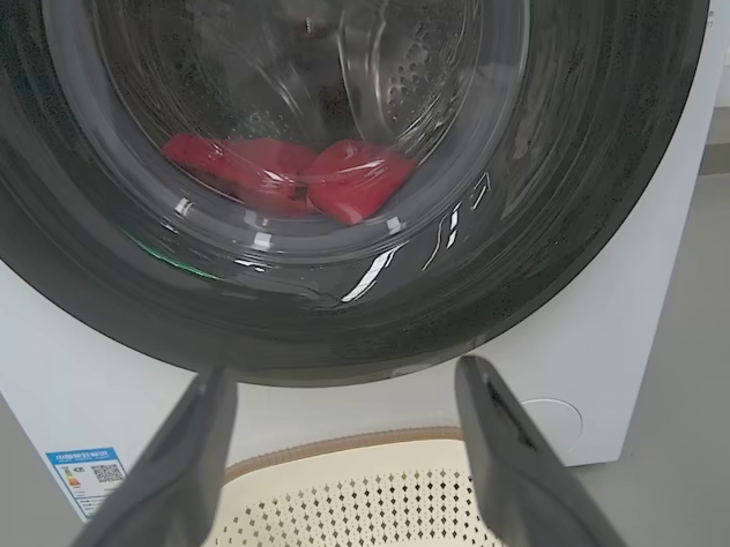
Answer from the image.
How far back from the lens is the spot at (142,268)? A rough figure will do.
Around 373mm
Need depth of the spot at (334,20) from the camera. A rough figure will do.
Around 364mm
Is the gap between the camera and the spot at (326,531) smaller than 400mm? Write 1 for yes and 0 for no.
0
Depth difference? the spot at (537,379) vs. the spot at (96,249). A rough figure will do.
Around 144mm
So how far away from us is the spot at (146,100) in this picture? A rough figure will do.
Around 383mm
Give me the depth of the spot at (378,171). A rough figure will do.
Around 427mm
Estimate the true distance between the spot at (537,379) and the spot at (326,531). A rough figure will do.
Around 242mm
